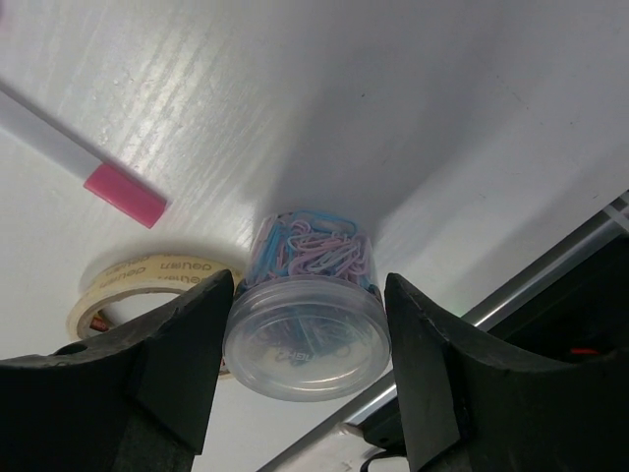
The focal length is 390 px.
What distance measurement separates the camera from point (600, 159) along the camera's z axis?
0.15 m

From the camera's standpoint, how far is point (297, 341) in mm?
135

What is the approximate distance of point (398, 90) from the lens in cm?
13.7

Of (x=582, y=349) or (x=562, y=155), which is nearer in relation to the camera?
(x=562, y=155)

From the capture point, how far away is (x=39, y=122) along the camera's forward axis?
14.1cm

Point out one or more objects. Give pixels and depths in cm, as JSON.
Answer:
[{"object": "tape roll", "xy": [147, 280], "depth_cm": 17.1}, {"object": "table", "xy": [413, 108], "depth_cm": 14.0}]

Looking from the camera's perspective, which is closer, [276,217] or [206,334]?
[206,334]

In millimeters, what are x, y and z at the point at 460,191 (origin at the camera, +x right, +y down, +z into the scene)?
(57, -18, 160)

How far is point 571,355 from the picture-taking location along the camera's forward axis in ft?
0.69

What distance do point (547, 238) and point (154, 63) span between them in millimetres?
177

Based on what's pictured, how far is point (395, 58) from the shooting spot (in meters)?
0.13

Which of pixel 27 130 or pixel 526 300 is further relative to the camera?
pixel 526 300

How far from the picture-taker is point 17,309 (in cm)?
19.7

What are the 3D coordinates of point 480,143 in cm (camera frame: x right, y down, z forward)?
(6.1, -3.5, 14.8)

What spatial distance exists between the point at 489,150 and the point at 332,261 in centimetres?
7.5

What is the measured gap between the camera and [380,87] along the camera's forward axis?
0.14 m
